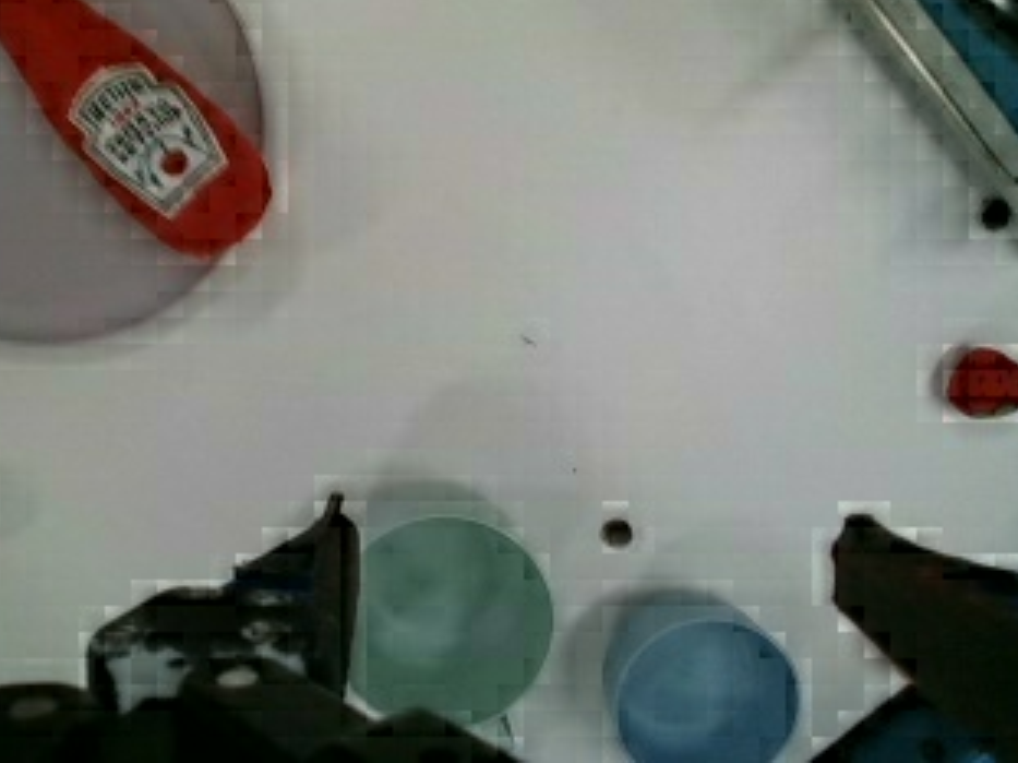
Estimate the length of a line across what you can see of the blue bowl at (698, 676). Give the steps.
True span ≈ 10.0 cm
Edges: (603, 679), (797, 679)
Span in the image = 797 - 603 = 194 px
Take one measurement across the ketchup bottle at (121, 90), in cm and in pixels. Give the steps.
True span ≈ 5.4 cm
Edges: (70, 142), (155, 57)
Span in the image = sqrt((155 - 70)^2 + (142 - 57)^2) = 120 px
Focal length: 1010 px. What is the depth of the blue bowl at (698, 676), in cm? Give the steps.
Depth = focal length * true span / span in the image = 1010 * 10.0 / 194 = 52.1 cm
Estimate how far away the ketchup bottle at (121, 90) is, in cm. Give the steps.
Depth = focal length * true span / span in the image = 1010 * 5.4 / 120 = 45.5 cm
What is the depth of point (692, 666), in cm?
54.4
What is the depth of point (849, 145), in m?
0.521
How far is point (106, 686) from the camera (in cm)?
10.8
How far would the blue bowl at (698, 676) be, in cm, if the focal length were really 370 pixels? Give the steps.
Depth = focal length * true span / span in the image = 370 * 10.0 / 194 = 19.1 cm
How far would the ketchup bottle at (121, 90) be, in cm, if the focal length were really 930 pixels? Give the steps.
Depth = focal length * true span / span in the image = 930 * 5.4 / 120 = 41.9 cm
